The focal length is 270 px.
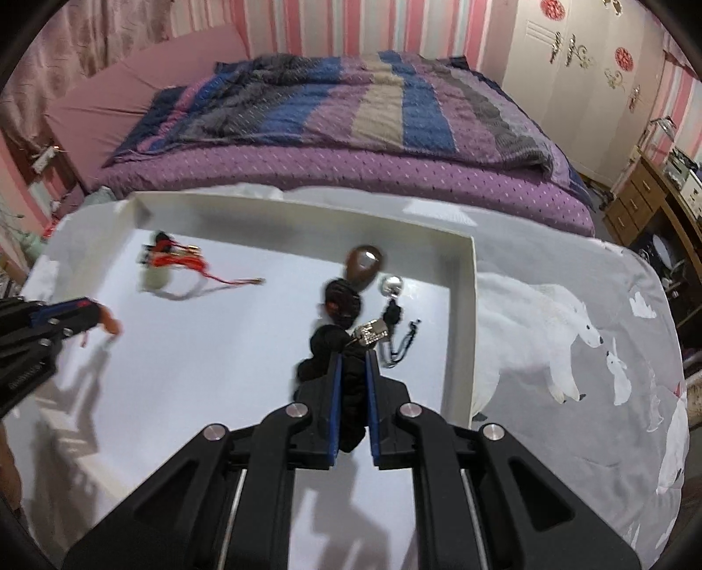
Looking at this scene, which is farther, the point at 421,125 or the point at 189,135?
the point at 189,135

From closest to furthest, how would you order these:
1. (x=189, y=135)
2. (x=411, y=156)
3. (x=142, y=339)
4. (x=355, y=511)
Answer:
(x=355, y=511)
(x=142, y=339)
(x=411, y=156)
(x=189, y=135)

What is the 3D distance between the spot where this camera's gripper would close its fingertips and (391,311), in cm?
5.3

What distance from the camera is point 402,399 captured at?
8.2cm

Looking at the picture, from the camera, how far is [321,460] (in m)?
0.059

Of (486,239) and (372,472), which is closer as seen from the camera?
(372,472)

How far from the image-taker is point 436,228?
0.584 feet

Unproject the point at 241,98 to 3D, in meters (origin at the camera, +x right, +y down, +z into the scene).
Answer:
(-0.522, -0.900, 0.975)

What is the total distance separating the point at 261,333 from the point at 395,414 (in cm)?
12.2

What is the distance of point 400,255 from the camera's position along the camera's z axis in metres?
0.193

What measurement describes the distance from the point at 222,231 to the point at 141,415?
16.5 centimetres

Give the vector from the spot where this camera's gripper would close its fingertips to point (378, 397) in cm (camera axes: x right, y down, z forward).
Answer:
(0.7, -0.2, -4.9)

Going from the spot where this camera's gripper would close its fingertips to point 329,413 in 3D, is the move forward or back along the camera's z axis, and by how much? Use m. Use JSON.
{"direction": "back", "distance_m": 0.058}

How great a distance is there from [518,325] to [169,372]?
0.845ft

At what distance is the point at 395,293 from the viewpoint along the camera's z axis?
0.187 metres

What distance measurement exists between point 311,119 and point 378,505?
38.08 inches

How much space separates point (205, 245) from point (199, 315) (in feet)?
0.223

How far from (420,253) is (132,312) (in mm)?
241

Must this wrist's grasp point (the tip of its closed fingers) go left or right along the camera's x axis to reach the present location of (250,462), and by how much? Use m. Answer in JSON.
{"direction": "left", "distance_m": 0.024}

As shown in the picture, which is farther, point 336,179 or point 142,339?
point 336,179

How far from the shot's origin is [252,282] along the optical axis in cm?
19.1

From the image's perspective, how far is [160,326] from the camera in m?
0.170

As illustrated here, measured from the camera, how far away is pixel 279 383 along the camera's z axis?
0.155m

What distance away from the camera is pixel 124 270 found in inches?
7.71

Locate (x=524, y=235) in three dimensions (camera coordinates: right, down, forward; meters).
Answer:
(0.170, -0.052, 0.224)

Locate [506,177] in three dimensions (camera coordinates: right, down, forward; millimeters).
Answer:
(490, -351, 703)

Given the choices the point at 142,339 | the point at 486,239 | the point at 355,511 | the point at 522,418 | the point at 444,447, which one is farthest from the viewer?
the point at 486,239
